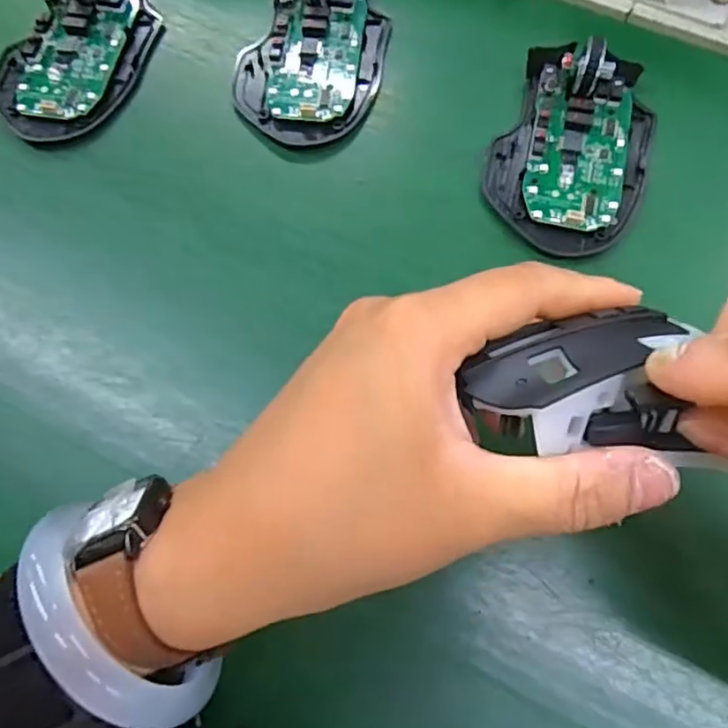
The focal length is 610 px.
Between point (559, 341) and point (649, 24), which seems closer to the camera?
point (559, 341)

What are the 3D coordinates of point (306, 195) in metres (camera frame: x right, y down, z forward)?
(-0.028, -0.082, 0.295)

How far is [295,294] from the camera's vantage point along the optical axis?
0.278 m

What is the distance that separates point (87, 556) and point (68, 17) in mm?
297

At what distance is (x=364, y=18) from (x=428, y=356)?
254 mm

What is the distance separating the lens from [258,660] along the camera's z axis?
0.206m

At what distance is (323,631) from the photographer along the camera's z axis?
0.219 meters

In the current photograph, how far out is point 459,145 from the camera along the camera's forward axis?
307 mm

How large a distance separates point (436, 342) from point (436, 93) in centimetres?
21.7

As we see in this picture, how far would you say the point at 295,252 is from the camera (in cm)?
28.6

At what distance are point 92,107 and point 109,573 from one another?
0.821 ft

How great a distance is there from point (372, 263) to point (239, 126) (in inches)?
4.01

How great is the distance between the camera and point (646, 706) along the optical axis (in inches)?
8.46

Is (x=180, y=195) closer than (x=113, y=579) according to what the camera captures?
No

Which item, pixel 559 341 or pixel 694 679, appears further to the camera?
pixel 694 679

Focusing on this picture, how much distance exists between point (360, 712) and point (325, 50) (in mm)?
300

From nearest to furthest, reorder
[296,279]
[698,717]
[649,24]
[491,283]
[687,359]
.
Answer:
1. [687,359]
2. [491,283]
3. [698,717]
4. [296,279]
5. [649,24]

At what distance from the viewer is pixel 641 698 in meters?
0.216

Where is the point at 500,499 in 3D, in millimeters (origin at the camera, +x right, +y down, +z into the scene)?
(32, 32, 145)

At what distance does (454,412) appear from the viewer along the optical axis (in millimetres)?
155

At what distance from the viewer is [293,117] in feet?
0.984

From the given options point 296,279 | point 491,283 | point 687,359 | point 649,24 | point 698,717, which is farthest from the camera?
point 649,24

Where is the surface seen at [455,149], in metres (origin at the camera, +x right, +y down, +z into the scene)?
(0.046, -0.108, 0.305)
